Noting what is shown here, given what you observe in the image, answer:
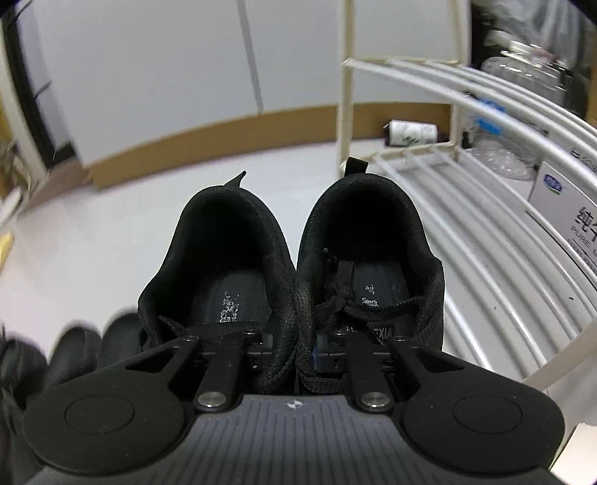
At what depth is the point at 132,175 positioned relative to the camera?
23.30 inches

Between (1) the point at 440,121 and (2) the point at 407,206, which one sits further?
(1) the point at 440,121

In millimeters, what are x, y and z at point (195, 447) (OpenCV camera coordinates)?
(-19, 37, 40)

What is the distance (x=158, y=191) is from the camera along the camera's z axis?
0.532 m

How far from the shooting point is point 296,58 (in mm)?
446

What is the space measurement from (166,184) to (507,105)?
2.013 ft

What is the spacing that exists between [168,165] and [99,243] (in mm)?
258

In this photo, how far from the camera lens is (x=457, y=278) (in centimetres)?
30.4

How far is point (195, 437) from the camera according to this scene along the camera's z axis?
43mm

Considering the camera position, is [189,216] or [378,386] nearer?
[378,386]

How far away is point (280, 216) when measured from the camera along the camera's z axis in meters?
0.417

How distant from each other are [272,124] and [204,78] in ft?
0.589

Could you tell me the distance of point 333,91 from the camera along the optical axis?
0.503 meters

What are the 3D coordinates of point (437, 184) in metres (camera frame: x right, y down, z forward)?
(0.249, -0.120, 0.440)

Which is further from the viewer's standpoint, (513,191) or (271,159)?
(271,159)

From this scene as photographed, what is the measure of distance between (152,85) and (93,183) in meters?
0.407

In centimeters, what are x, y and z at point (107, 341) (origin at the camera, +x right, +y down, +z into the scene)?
(-21.2, 9.9, 24.3)

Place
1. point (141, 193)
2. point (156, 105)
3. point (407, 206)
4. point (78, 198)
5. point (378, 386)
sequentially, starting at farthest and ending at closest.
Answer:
1. point (78, 198)
2. point (141, 193)
3. point (156, 105)
4. point (407, 206)
5. point (378, 386)

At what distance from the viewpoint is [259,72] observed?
1.512 ft

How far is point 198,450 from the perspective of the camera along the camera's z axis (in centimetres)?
4.0

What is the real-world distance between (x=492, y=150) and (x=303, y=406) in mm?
680

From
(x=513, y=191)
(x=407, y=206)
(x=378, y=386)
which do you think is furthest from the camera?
(x=513, y=191)

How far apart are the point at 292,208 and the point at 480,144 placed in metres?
0.479
